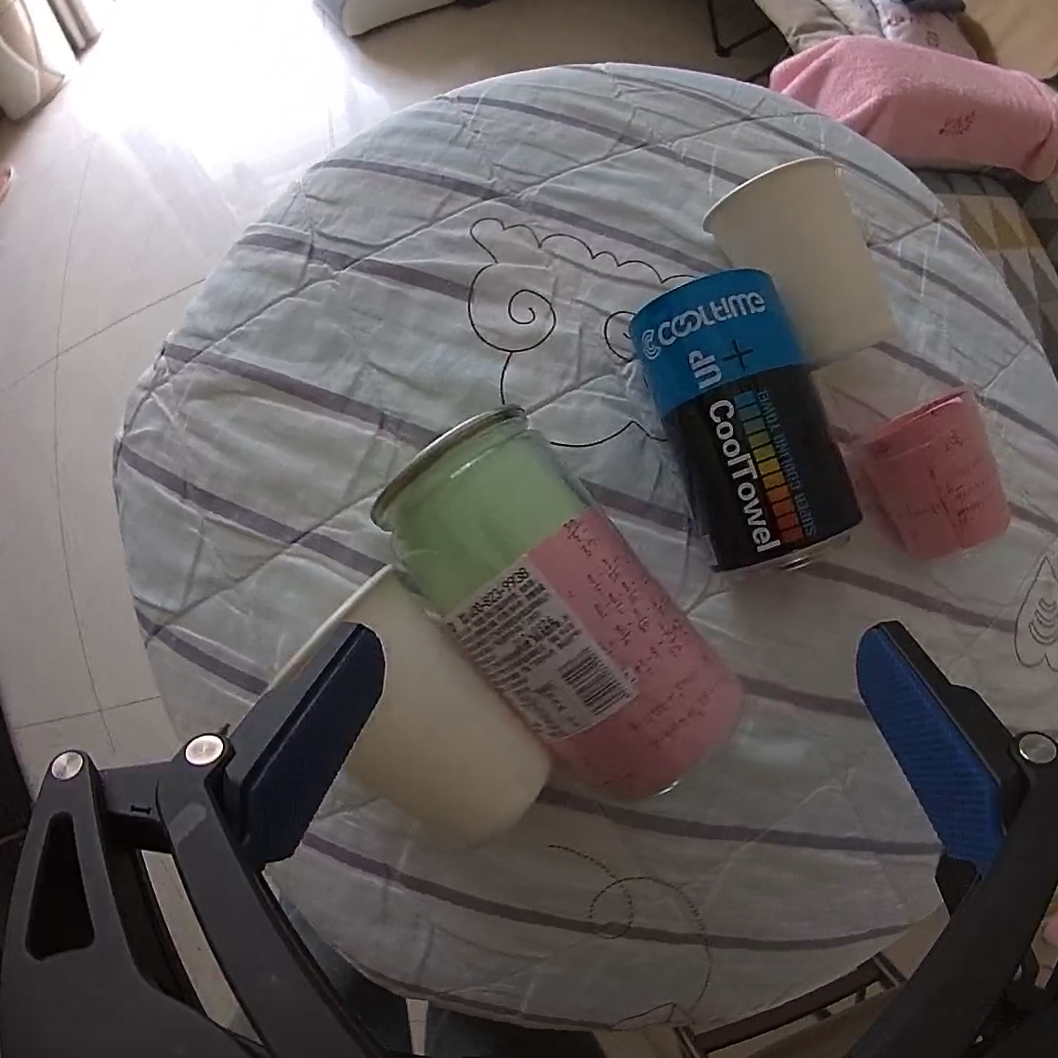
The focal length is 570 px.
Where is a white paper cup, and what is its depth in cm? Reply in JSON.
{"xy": [791, 225], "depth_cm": 22.3}
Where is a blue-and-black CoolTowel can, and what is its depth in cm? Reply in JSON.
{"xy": [739, 410], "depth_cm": 19.8}
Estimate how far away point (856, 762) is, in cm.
23.0
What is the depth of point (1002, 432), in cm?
28.9
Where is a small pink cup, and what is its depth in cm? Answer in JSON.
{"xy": [931, 473], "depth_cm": 21.4}
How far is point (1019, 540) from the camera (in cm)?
27.4
